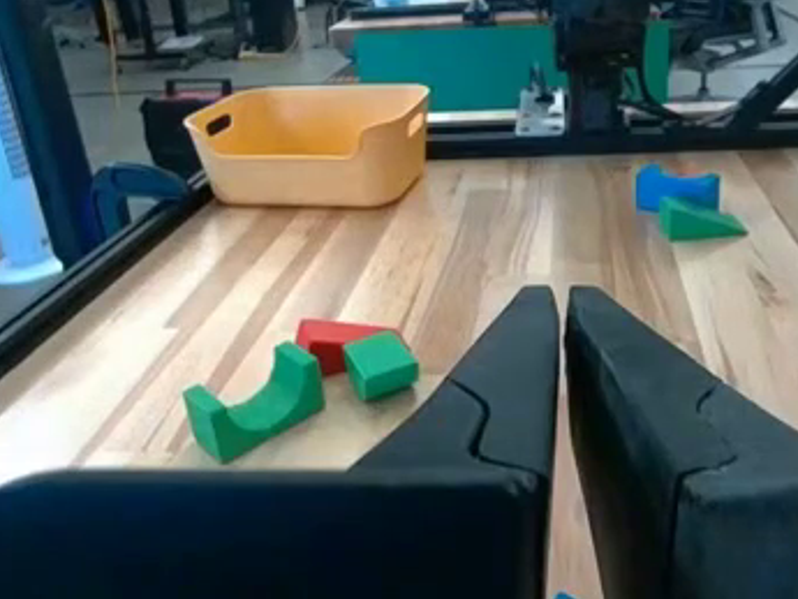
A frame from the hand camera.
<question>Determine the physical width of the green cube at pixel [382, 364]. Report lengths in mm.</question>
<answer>About 33 millimetres.</answer>
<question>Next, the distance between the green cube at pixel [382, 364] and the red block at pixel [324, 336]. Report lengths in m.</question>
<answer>About 0.051 metres.</answer>
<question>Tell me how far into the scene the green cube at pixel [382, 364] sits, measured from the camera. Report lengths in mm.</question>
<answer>About 390 millimetres.</answer>
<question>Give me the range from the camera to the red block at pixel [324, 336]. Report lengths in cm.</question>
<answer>About 42.3 centimetres.</answer>
